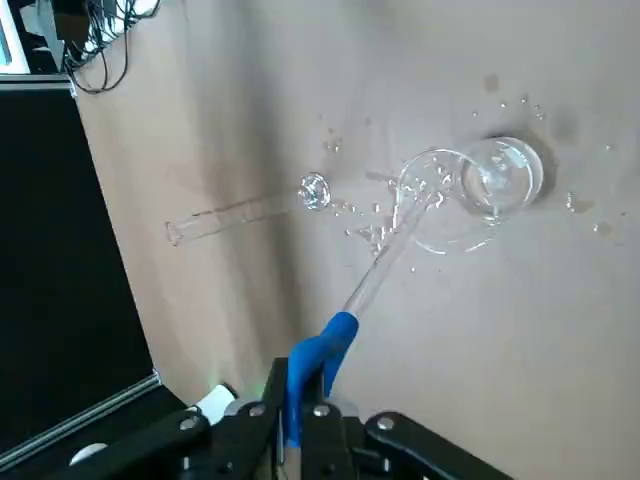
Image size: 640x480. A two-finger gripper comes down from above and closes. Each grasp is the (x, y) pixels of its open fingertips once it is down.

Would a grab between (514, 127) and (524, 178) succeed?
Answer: Yes

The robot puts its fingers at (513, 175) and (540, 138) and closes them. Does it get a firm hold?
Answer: Yes

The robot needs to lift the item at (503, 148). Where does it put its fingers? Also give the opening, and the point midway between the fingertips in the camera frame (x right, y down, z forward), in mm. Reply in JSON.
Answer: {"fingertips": [[504, 164], [521, 141]], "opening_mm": 25, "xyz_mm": [182, -84, 365]}

